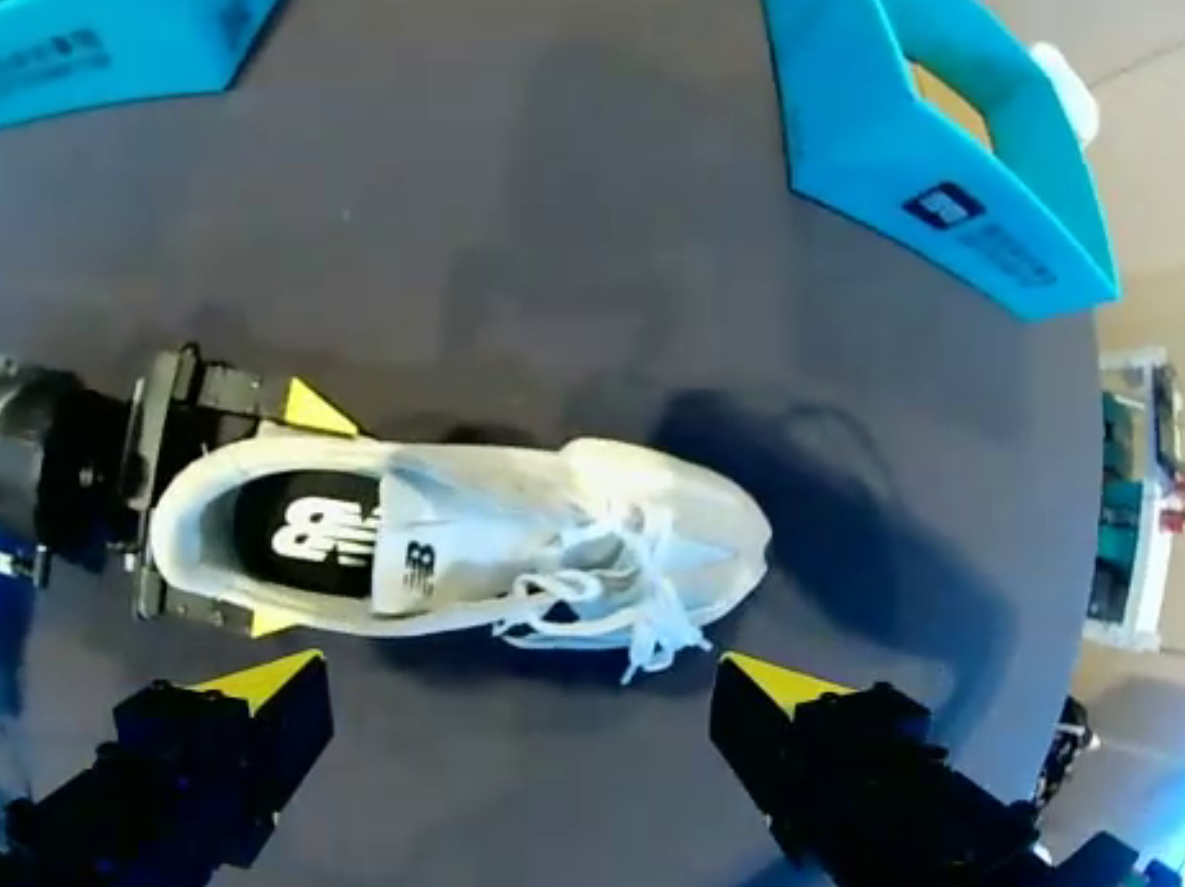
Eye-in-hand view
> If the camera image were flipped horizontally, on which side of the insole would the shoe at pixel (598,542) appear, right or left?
left
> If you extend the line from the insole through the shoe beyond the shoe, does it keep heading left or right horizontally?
right
